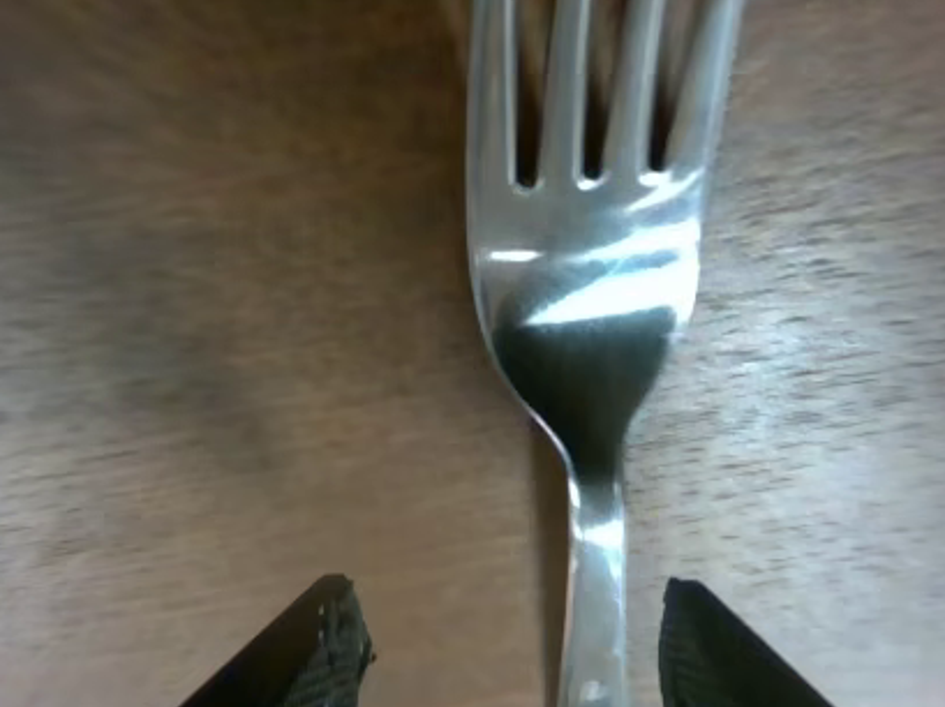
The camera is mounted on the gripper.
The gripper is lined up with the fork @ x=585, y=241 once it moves 0.9 cm right and 4.6 cm up.
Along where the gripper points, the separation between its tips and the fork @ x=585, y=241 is 0.9 cm.
